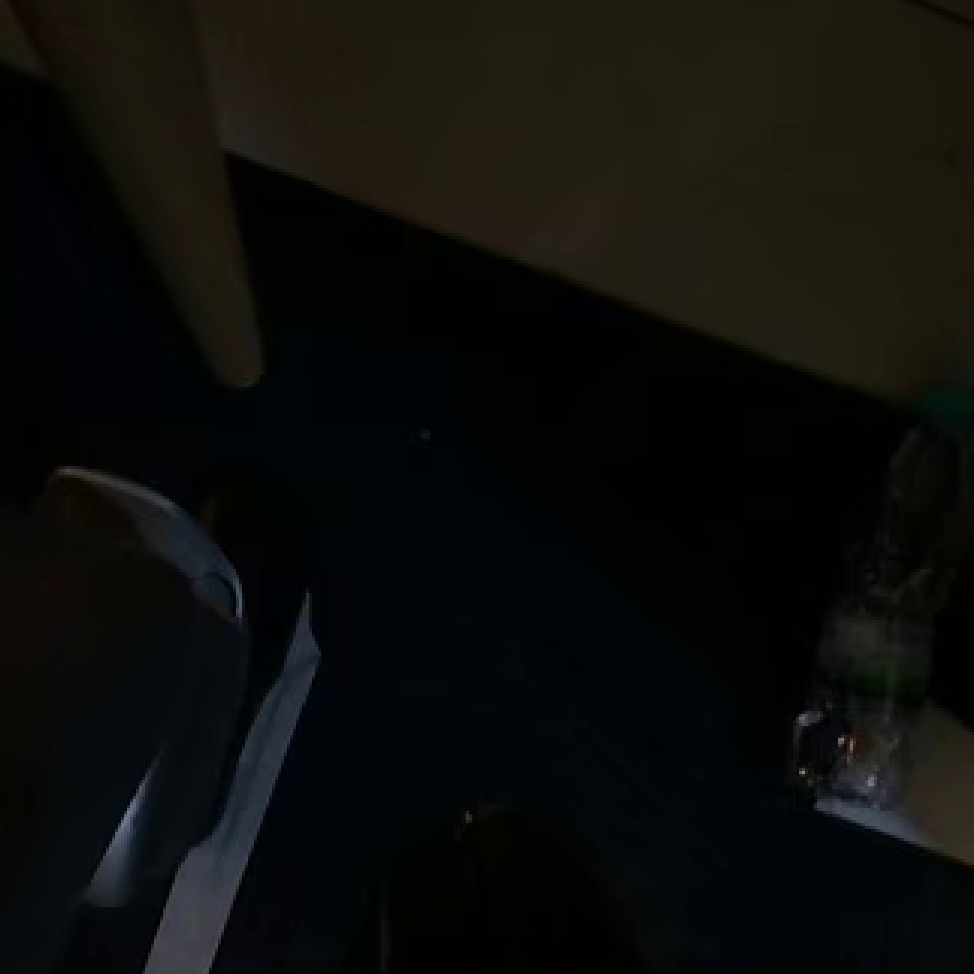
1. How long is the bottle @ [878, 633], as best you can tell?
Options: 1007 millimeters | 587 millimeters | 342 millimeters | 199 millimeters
199 millimeters
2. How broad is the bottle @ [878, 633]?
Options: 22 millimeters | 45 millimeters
45 millimeters
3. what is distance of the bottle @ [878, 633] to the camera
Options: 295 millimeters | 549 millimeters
549 millimeters
